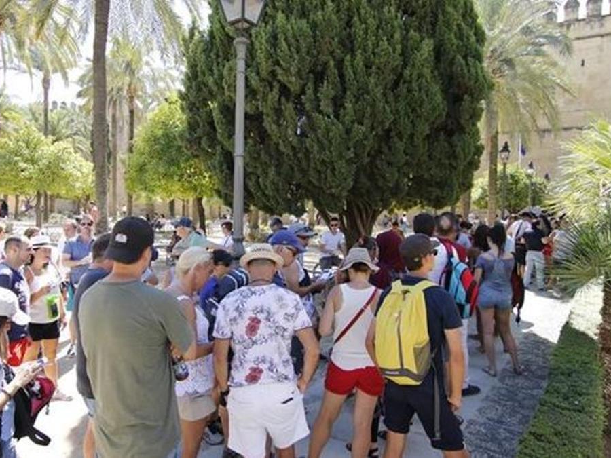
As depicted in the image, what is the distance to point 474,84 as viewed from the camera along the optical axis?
31.2 feet

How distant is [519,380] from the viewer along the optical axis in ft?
20.1

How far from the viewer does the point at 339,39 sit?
878 centimetres

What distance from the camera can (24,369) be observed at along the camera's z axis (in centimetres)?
264

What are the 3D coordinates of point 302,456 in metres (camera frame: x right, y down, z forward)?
(-0.03, 1.77, 4.10)

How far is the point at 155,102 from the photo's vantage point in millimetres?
32660

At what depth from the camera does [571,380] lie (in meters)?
5.03

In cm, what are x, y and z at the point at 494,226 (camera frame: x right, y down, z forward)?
(216, -2, 620)

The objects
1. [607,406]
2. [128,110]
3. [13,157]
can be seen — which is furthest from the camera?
[128,110]

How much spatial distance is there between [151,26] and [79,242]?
881 cm

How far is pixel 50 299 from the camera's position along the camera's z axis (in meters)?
4.81

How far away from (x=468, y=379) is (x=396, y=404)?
288 centimetres

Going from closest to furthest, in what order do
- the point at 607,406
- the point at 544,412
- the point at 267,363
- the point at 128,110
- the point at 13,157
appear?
the point at 267,363 < the point at 544,412 < the point at 607,406 < the point at 13,157 < the point at 128,110

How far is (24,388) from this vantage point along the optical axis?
2.69 meters

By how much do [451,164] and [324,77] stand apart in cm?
288

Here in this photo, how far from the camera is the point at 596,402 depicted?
462cm

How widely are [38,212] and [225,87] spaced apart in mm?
14960

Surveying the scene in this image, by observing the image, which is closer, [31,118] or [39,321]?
[39,321]

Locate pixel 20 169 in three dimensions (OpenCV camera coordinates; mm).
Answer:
(-10087, -2113, 17844)

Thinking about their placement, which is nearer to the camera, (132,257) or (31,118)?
(132,257)

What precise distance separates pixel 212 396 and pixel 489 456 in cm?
235

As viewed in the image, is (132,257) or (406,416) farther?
(406,416)

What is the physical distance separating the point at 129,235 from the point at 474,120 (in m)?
8.70
